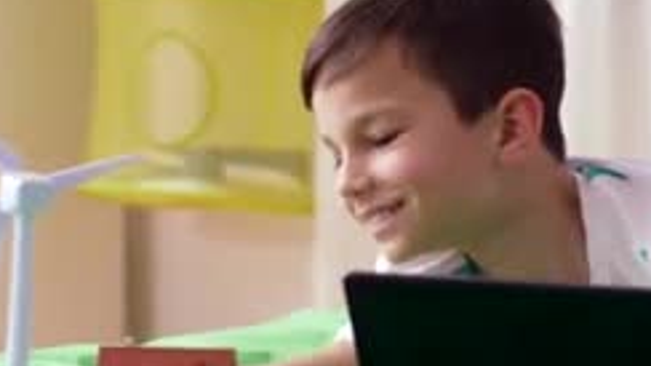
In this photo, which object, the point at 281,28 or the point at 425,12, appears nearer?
the point at 425,12

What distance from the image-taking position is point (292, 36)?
3241 millimetres

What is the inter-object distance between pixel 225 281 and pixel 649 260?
6.20 feet

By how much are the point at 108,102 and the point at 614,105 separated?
2.21ft

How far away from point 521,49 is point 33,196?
0.43 meters

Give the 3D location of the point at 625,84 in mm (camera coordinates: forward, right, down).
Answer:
(3083, 366, -120)

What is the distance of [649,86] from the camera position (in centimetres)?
306

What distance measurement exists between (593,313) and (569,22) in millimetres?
1558

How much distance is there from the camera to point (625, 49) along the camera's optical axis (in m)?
3.08

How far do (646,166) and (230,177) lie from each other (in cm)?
143

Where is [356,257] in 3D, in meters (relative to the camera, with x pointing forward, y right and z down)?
(3.25, 0.04, 0.10)

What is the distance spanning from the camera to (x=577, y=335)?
1537mm

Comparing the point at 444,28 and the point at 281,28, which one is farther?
the point at 281,28

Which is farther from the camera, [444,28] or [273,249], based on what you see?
[273,249]

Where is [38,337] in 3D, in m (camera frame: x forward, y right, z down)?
(3.52, -0.40, 0.21)

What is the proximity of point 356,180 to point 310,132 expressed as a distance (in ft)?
5.26

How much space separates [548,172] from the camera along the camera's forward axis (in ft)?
5.94

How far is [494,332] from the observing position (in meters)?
1.56

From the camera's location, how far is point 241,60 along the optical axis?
3236 millimetres

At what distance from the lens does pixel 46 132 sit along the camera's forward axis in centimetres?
351

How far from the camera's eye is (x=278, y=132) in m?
3.25
